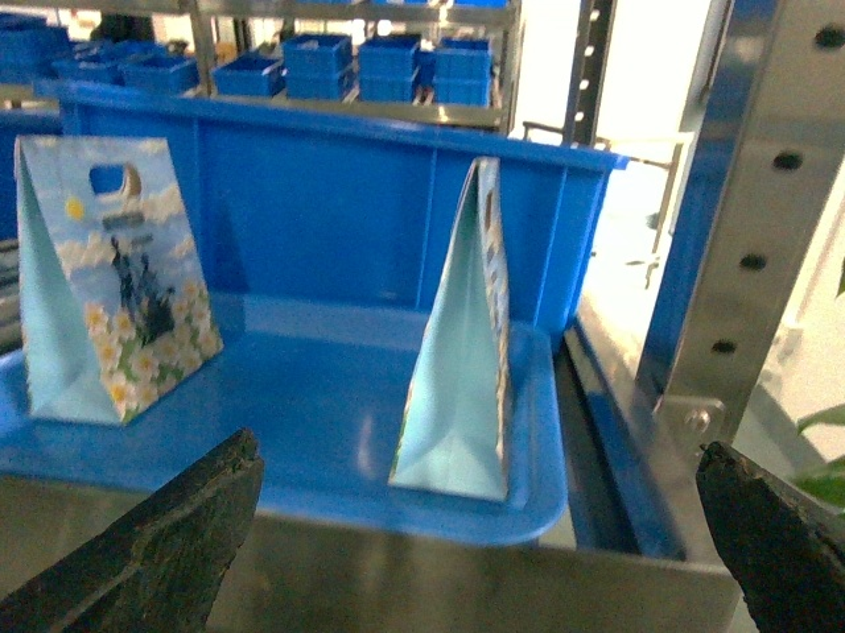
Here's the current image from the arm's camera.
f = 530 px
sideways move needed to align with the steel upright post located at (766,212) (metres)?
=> 0.149 metres to the right
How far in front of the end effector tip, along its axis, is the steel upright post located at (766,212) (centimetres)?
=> approximately 17.3 centimetres
